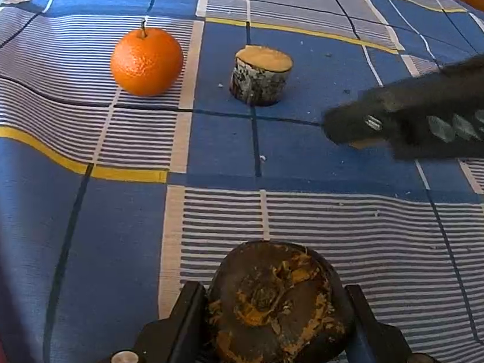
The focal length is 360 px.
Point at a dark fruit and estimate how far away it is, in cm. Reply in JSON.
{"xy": [277, 311], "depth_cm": 9.5}
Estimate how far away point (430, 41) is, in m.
0.316
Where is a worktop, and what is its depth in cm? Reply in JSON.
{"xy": [390, 259], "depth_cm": 15.4}
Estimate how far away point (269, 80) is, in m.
0.186
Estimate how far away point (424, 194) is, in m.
0.184
